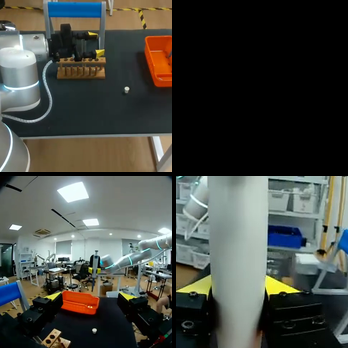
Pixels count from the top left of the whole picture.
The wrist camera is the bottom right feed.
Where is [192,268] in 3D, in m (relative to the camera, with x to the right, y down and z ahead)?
(-0.978, 0.118, 2.470)

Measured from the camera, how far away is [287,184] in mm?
2327

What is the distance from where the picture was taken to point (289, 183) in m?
2.313

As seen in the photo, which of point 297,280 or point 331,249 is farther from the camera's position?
point 331,249

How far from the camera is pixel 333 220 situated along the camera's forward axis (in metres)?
2.528

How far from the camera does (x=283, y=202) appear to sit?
1963mm

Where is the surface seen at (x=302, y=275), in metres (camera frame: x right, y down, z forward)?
(0.193, 0.072, 0.862)

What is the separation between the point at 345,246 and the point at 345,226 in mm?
2328

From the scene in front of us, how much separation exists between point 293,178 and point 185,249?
1.676m

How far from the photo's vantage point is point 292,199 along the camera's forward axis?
6.586 feet

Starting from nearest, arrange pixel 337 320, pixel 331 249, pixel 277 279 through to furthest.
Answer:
pixel 337 320
pixel 277 279
pixel 331 249

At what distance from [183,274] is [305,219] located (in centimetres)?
190.0

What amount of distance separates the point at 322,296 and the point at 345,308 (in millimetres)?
116

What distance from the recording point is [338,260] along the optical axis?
2702mm

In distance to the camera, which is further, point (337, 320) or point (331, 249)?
point (331, 249)

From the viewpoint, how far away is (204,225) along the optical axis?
218.5cm

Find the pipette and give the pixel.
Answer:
(238, 232)

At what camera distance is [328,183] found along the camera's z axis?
6.147 ft
